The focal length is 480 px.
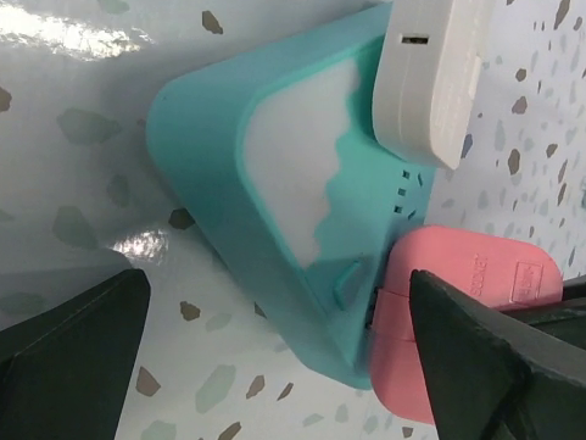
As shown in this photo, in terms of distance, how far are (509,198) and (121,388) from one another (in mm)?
284

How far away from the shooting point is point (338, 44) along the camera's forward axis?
12.8 cm

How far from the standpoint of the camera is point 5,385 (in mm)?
78

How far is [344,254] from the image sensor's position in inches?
5.58

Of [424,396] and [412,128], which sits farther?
[424,396]

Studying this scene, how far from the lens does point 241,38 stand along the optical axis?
152 mm

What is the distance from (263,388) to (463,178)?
6.41 inches

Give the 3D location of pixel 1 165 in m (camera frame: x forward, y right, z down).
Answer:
(0.119, -0.073, -0.014)

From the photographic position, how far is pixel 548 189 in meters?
0.37

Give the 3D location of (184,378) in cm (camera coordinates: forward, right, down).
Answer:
(17.8, -4.0, 5.8)

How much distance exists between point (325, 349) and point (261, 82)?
9.2 cm

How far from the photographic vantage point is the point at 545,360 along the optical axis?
0.08m

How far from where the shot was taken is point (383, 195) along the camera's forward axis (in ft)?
0.50

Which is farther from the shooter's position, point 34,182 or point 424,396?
point 424,396

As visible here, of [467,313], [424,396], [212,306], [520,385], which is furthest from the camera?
[212,306]

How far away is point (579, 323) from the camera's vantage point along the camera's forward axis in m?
0.14

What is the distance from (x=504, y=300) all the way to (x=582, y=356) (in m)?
0.07

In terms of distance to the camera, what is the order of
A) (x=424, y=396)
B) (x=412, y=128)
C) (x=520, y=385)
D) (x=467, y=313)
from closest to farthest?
(x=520, y=385) → (x=467, y=313) → (x=412, y=128) → (x=424, y=396)

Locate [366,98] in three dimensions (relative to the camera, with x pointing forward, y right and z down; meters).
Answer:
(0.133, 0.021, -0.035)

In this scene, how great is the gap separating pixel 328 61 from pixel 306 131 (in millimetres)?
19

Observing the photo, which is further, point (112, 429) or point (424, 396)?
point (424, 396)

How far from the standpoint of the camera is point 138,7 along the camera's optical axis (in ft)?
0.42

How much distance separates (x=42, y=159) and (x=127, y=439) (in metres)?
0.10
